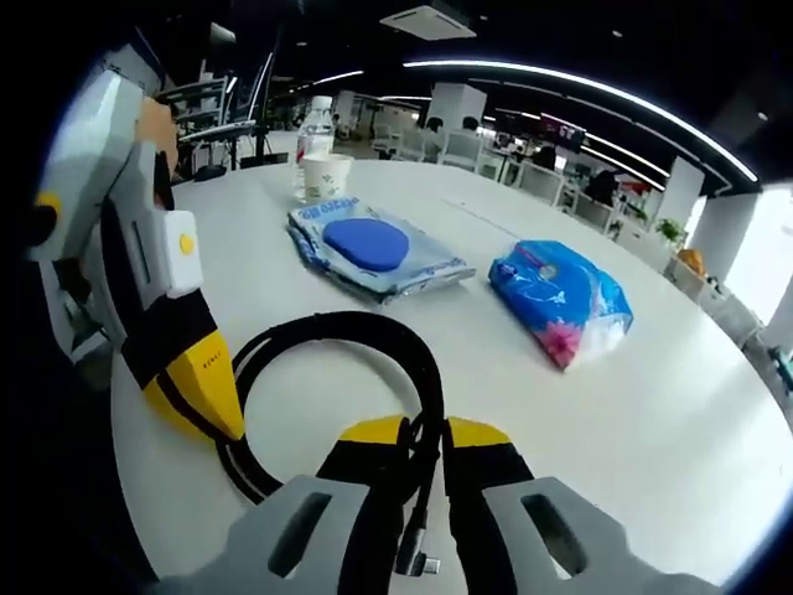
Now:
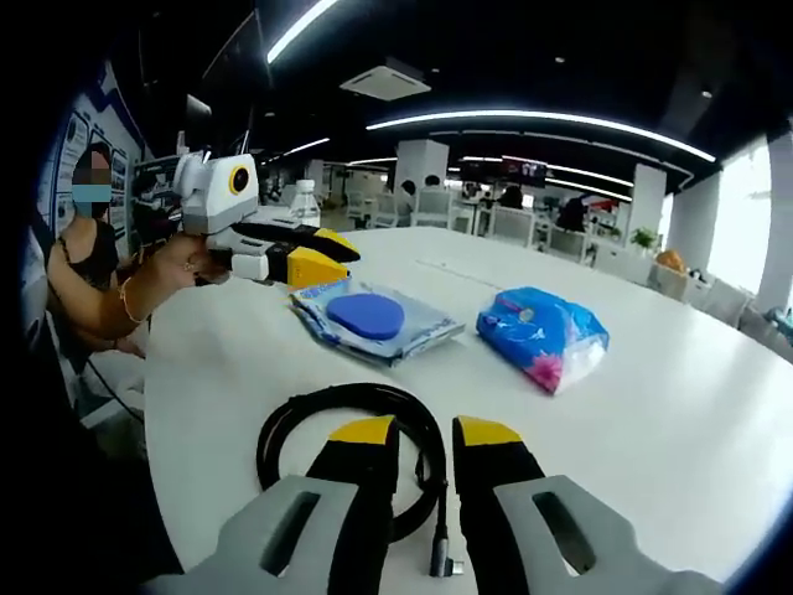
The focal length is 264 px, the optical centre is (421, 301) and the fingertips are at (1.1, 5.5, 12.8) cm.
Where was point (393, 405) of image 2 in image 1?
[387, 340]
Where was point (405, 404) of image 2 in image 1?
[402, 340]
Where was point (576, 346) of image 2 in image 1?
[598, 321]
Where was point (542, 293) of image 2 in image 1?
[569, 251]
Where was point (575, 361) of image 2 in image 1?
[594, 338]
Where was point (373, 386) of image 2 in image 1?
[367, 315]
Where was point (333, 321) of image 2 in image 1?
[328, 245]
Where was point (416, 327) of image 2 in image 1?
[420, 263]
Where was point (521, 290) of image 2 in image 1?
[545, 243]
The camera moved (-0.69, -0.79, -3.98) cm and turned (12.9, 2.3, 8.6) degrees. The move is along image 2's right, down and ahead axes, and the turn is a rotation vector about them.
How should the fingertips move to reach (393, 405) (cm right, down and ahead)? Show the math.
Same point in image 1: (387, 340)
Lens distortion: too large to triangulate
Estimated depth ≈ 19.0 cm
Right of the camera ≈ -2.2 cm
Down from the camera ≈ 8.0 cm
Offset = (right, down, depth) - fingertips = (-2.2, 8.0, 19.0) - (1.1, 5.5, 12.8) = (-3.3, 2.5, 6.2) cm
Between the fingers? no
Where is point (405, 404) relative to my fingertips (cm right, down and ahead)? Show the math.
Same point in image 1: (402, 340)
Lens distortion: too large to triangulate
Estimated depth ≈ 18.6 cm
Right of the camera ≈ -1.2 cm
Down from the camera ≈ 7.7 cm
Offset = (right, down, depth) - fingertips = (-1.2, 7.7, 18.6) - (1.1, 5.5, 12.8) = (-2.3, 2.2, 5.8) cm
Between the fingers? no
